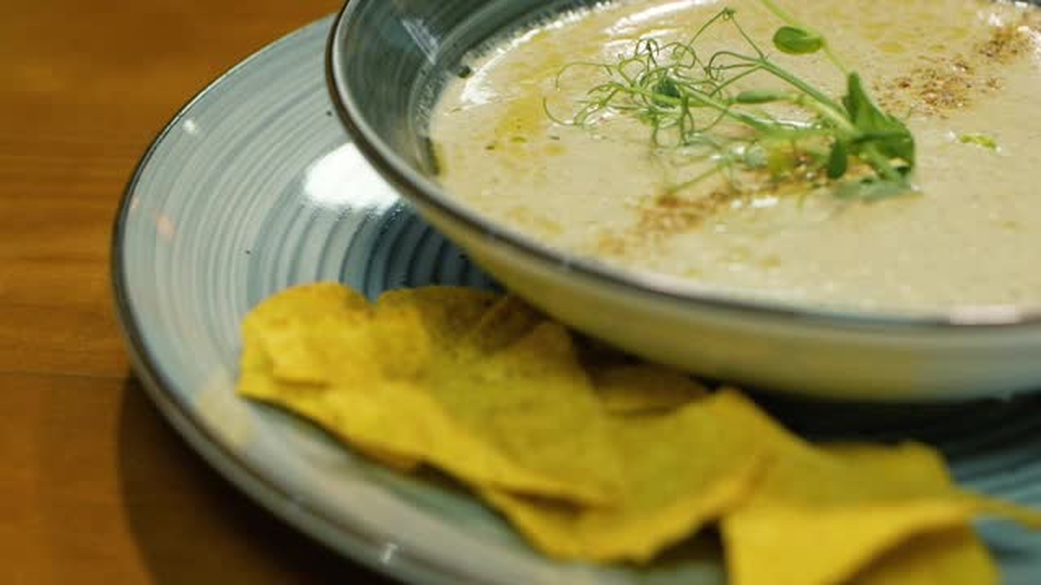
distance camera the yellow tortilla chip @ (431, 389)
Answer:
It's 0.436 metres away.
